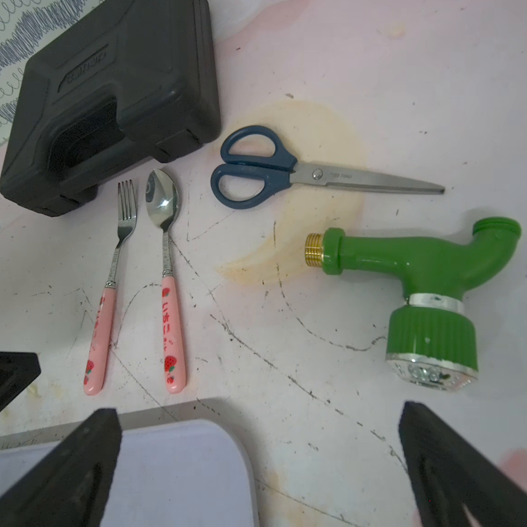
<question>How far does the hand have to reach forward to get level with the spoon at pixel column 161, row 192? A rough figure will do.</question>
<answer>201 mm</answer>
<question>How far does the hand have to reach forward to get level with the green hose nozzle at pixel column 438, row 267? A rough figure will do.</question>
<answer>73 mm</answer>
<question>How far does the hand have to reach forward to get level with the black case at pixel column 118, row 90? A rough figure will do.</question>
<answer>227 mm</answer>
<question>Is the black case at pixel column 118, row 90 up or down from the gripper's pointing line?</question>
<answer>up</answer>
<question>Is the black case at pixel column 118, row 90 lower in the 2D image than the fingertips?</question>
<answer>no</answer>
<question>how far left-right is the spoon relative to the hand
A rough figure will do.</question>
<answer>86 mm left</answer>
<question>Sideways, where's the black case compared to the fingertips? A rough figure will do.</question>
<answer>120 mm left</answer>
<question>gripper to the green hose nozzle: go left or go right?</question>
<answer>right</answer>
